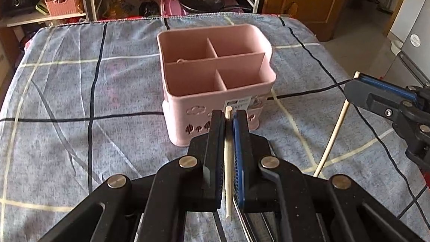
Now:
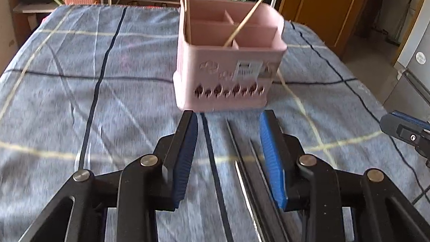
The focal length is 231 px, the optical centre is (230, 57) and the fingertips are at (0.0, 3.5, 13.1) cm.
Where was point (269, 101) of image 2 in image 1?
[261, 122]
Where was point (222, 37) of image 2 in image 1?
[207, 73]
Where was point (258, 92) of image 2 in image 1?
[250, 119]
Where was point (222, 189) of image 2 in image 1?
[222, 224]
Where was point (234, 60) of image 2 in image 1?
[222, 100]
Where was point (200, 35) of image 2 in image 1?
[183, 77]
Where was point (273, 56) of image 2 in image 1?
[262, 90]
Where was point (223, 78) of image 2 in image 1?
[212, 116]
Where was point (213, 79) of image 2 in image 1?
[202, 118]
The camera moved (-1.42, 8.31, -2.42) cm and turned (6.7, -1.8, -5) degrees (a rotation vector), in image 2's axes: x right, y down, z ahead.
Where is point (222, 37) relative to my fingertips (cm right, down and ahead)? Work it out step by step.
In image 1: (207, 73)
Lens distortion: small
Without the rotation = (207, 73) rotated by (-6.7, 1.8, 5) degrees = (212, 99)
Shift in y = 99 − 37 = 62 px
Pixels from centre = 99 − 57 = 42 px
Depth = (focal length × move down − pixels from centre × move ahead) ÷ shift = (231 × 8.31 − 42 × (-2.42)) ÷ 62 = (1919.61 − (-101.64)) ÷ 62 = 2021.25 ÷ 62 = 32.6 cm
Right of the camera = (x − centre x) × depth ÷ focal length = (222 − 230) × 32.6 ÷ 231 = -1.1 cm
Down from the camera = (y − centre y) × depth ÷ focal length = (37 − 57) × 32.6 ÷ 231 = -2.8 cm
Offset = (right, down, depth) − fingertips = (-1.1, -2.8, 32.6) − (0.0, 3.5, 13.1) = (-1.1, -6.3, 19.5) cm
Between the fingers? no
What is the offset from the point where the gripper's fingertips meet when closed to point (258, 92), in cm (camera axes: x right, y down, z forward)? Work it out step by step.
In image 1: (250, 119)
Lens distortion: small
Without the rotation = (250, 119) rotated by (-6.7, 1.8, 5) degrees = (251, 151)
Shift in y = 151 − 92 = 59 px
Pixels from centre = 151 − 57 = 94 px
Depth = (focal length × move down − pixels from centre × move ahead) ÷ shift = (231 × 8.31 − 94 × (-2.42)) ÷ 59 = (1919.61 − (-227.48)) ÷ 59 = 2147.09 ÷ 59 = 36.4 cm
Right of the camera = (x − centre x) × depth ÷ focal length = (258 − 230) × 36.4 ÷ 231 = 4.4 cm
Down from the camera = (y − centre y) × depth ÷ focal length = (92 − 57) × 36.4 ÷ 231 = 5.5 cm
Offset = (right, down, depth) − fingertips = (4.4, 5.5, 36.4) − (0.0, 3.5, 13.1) = (4.4, 2.0, 23.3) cm
Between the fingers? no
